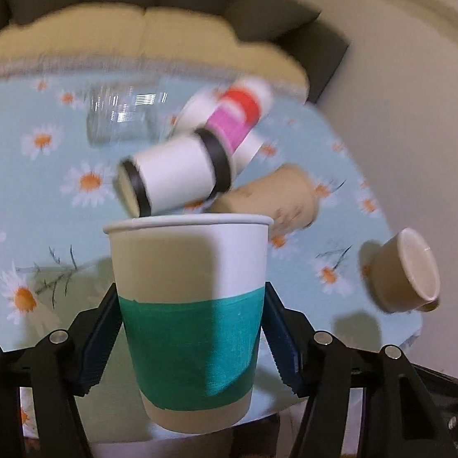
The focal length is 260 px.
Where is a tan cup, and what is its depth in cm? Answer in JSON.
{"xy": [270, 199], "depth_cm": 21.2}
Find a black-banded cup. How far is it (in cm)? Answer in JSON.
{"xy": [175, 178], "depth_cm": 20.6}
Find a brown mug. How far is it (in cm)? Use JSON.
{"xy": [403, 269], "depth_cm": 20.5}
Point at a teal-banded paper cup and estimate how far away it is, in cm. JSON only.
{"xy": [190, 319], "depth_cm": 7.8}
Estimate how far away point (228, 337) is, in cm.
8.1
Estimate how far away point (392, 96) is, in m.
0.502
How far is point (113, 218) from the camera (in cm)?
23.0
